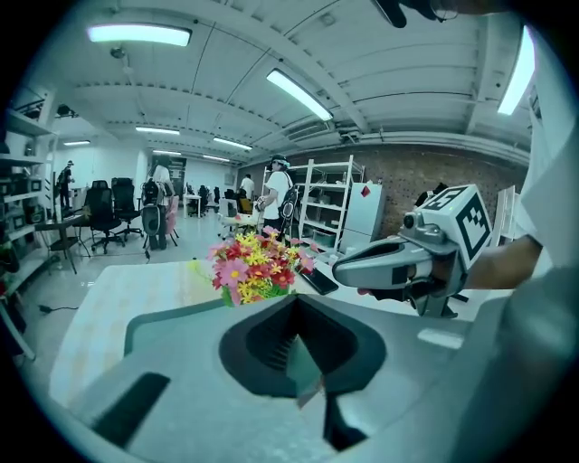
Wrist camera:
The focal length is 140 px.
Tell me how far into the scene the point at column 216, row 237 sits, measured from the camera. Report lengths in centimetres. It's roughly 289.7 centimetres from the lens.
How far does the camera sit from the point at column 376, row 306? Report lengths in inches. The camera is 12.8 inches from the point at column 376, row 306.
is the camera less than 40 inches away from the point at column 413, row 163 no
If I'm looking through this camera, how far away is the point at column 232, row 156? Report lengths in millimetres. 4969 millimetres from the camera.
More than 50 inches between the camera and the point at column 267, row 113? yes
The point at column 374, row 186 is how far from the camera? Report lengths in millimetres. 1987 millimetres from the camera.
